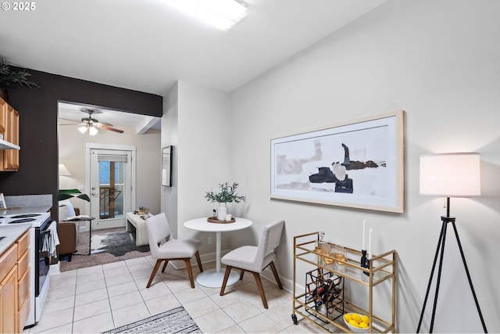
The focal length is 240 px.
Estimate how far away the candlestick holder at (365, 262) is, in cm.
179.8
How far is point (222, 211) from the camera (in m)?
3.135
